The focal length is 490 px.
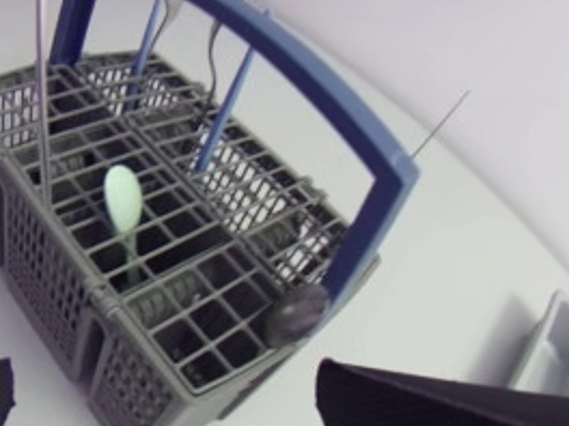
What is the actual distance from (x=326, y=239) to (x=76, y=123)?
6.03 inches

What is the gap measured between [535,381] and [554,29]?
463 mm

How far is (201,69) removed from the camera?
1.934 ft

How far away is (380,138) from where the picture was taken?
169mm

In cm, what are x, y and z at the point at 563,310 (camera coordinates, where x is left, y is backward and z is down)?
(-32.6, -48.8, 10.1)

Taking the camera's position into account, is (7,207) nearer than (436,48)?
Yes

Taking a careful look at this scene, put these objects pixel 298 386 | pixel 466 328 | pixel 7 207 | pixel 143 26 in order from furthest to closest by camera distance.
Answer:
pixel 143 26 > pixel 466 328 > pixel 298 386 > pixel 7 207

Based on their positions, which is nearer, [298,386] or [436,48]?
[298,386]

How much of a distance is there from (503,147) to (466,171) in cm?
7.1

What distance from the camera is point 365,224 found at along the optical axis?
0.584 feet

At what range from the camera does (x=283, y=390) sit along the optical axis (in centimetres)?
32.8

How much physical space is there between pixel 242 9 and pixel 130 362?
15.6 centimetres

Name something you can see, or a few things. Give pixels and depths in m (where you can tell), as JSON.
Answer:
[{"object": "blue hoop handle", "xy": [367, 160]}, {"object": "dark round knob", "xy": [294, 308], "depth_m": 0.191}, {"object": "grey mesh cutlery basket", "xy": [147, 261]}]

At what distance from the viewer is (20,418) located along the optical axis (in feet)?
0.761

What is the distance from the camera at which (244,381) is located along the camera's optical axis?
190mm

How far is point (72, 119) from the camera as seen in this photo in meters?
0.250

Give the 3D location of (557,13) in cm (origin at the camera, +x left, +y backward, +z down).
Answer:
(-40.1, -57.6, -27.9)

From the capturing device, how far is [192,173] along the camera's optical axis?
256 millimetres
